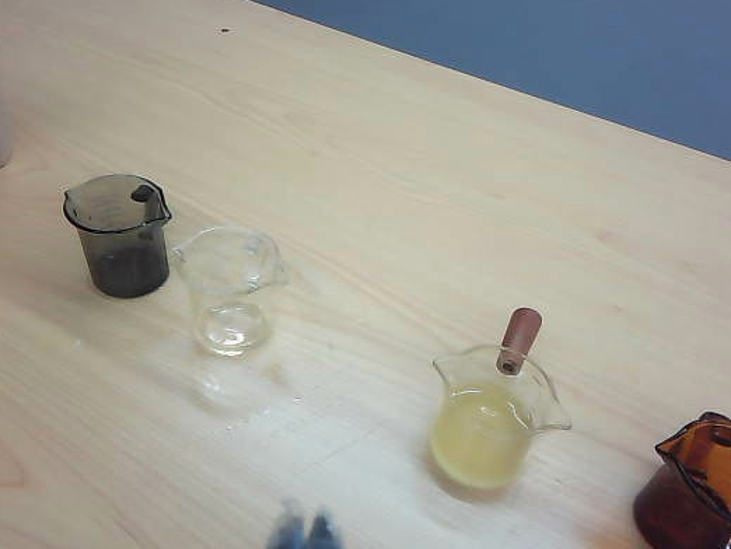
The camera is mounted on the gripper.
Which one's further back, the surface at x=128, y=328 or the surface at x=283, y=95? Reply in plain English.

The surface at x=283, y=95, it's more distant.

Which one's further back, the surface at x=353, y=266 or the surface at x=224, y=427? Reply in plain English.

The surface at x=353, y=266, it's more distant.

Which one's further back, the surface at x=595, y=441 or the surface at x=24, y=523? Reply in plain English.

The surface at x=595, y=441, it's more distant.

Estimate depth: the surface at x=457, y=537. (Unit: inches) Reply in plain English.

I'd say 13.3 inches.

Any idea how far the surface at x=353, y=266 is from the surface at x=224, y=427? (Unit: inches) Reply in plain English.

It comes to 6.3 inches.

